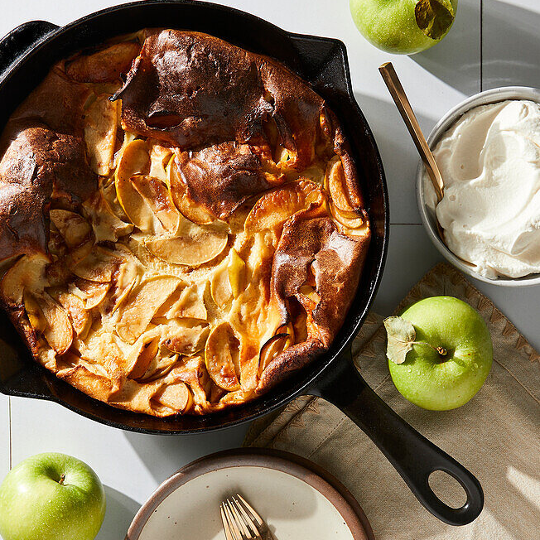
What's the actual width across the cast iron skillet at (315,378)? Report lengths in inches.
11.6 inches

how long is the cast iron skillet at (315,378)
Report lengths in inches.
17.1 inches

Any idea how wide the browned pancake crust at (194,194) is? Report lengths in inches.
9.8 inches

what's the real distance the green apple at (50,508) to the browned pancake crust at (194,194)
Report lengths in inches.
9.2 inches

